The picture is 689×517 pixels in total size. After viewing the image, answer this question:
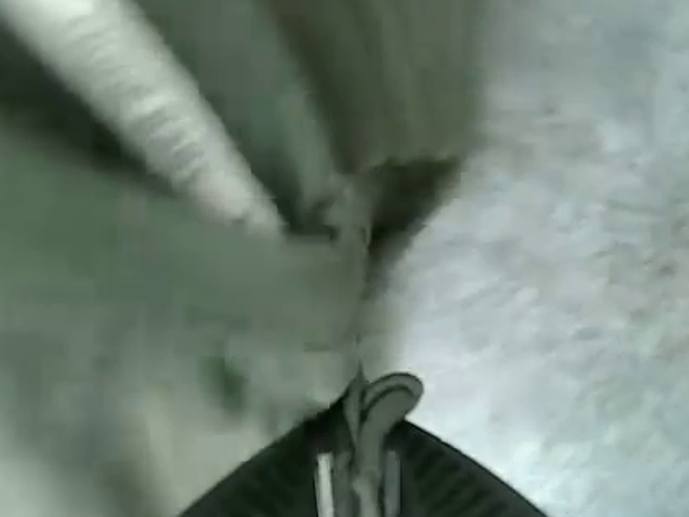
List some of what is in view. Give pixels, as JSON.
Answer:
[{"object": "dark olive shirt", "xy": [82, 337]}]

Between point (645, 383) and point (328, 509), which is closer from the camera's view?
point (328, 509)

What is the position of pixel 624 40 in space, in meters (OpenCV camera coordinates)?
(0.053, -0.041, 0.140)

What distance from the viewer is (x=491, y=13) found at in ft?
0.454

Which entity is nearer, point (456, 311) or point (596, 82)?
point (596, 82)

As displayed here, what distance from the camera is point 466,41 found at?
138 mm

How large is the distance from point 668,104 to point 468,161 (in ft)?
0.134

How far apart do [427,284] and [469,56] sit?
0.049 metres

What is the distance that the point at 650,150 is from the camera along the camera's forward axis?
14.8cm

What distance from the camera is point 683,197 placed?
0.500 feet

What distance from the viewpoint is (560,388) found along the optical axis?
0.172 meters

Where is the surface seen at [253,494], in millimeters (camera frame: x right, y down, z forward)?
(-13, 35, 108)

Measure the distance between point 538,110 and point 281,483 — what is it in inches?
3.41

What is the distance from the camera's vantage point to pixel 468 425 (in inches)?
6.99

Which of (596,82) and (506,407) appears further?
(506,407)

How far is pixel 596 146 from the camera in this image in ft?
0.487

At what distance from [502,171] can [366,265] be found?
1.34 inches

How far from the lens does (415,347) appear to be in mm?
169
